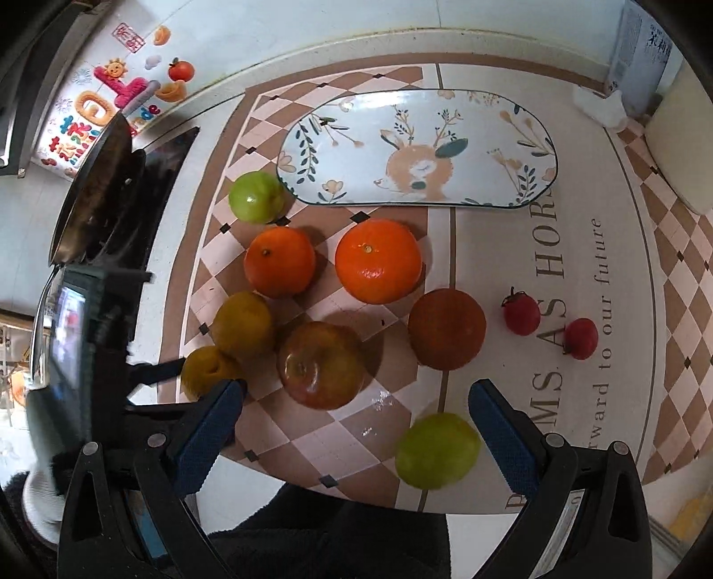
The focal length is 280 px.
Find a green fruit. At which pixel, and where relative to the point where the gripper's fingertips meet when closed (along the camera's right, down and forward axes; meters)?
[436, 449], offset (0.046, 0.049, 0.009)

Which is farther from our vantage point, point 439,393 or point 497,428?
point 439,393

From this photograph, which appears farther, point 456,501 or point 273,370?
point 273,370

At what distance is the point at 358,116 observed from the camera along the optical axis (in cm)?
24.3

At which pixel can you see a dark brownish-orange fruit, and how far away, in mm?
(447,328), 146 mm

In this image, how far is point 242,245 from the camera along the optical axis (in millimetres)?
256

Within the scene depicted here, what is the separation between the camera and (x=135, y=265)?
1.047 feet

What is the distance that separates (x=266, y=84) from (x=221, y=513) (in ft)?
5.225

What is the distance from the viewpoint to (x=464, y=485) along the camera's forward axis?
0.154 meters

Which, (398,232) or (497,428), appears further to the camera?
(398,232)

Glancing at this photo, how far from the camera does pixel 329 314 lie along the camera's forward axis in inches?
8.37

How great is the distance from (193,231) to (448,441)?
338mm

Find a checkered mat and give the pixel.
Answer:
[312,426]

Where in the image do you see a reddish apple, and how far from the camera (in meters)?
(321, 364), 0.160 meters

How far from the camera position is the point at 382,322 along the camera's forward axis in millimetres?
199

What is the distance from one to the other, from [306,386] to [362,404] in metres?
0.051

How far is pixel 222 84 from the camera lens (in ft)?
1.083

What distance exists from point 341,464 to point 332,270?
0.504ft

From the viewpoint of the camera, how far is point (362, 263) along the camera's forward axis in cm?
16.3

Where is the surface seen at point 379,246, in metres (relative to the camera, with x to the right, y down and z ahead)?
(0.015, -0.033, 0.161)

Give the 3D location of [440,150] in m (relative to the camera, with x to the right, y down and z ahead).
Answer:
(0.077, -0.134, 0.209)

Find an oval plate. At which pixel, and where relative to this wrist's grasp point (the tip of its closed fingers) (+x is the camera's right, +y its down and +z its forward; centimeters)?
[418, 147], offset (5.7, -17.7, 8.7)
